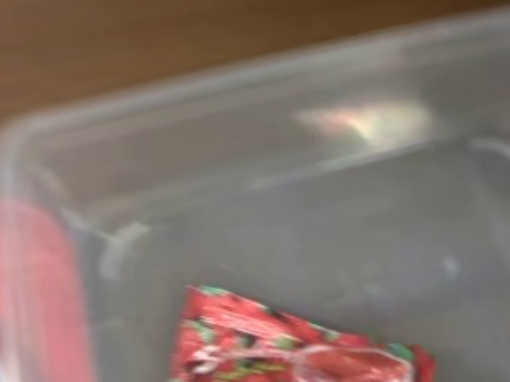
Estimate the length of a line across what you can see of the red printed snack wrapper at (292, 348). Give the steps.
Actual size ≈ 13.8 cm
Opposite edges: (179, 335), (434, 366)
Apparent size = sqrt((434 - 179)^2 + (366 - 335)^2) = 257 px
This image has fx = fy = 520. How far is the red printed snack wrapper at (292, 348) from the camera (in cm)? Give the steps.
Depth = focal length * actual size / apparent size = 520 * 13.8 / 257 = 27.9 cm
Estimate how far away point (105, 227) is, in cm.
31.2
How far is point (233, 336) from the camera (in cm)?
28.0
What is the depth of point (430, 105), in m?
0.309
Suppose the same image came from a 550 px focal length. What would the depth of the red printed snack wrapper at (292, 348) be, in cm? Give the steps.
Depth = focal length * actual size / apparent size = 550 * 13.8 / 257 = 29.5 cm
